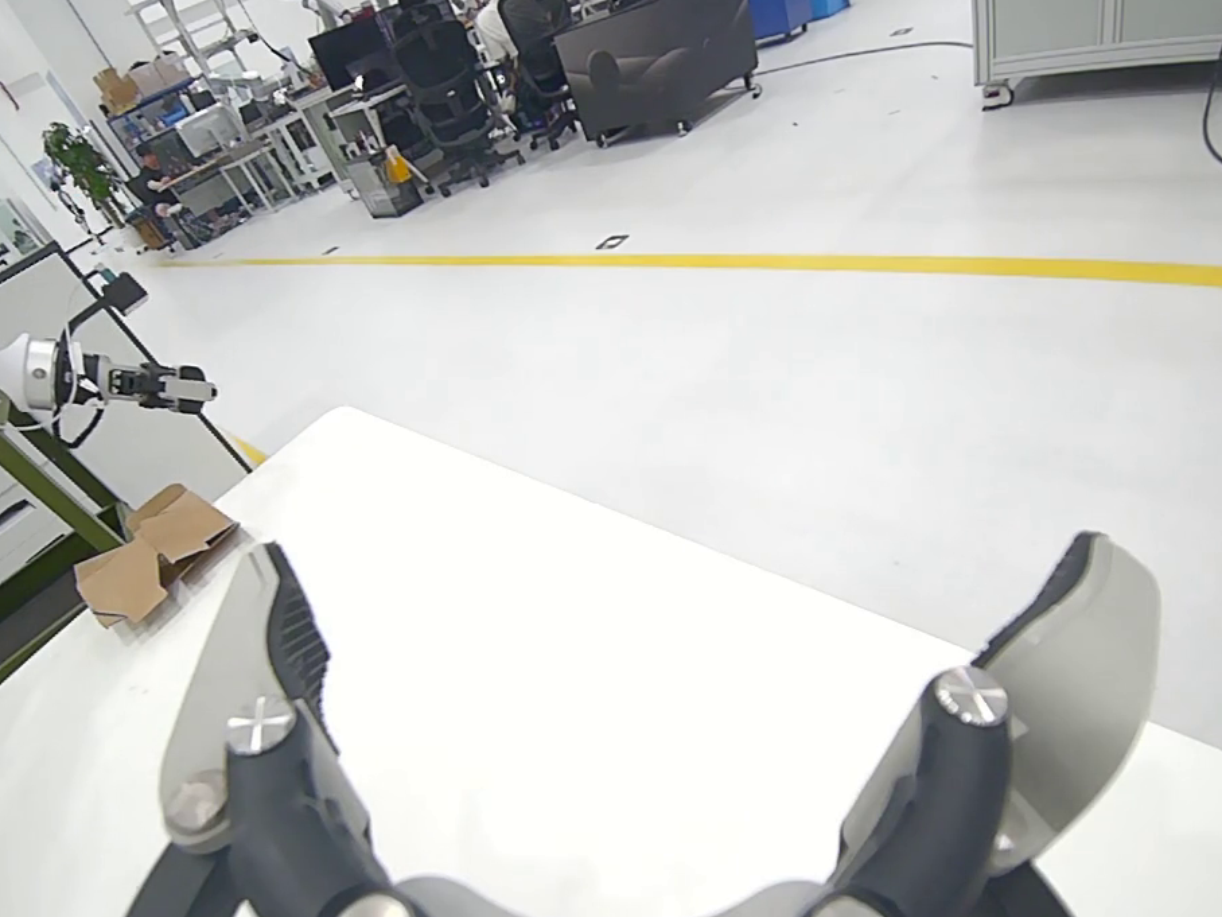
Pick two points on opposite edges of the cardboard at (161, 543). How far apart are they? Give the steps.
True size ≈ 14.3 cm
Opposite edges: (91, 612), (205, 501)
Size in the image = √((205 - 91)² + (612 - 501)²) = 159 px
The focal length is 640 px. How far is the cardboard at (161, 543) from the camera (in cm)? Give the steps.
Distance from the camera = focal length · true size / size in the image = 640 · 14.3 / 159 = 57.6 cm
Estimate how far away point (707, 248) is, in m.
2.325
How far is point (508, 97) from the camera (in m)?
3.758
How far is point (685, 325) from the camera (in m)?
2.000
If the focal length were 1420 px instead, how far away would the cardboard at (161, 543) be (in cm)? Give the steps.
Distance from the camera = focal length · true size / size in the image = 1420 · 14.3 / 159 = 127.7 cm
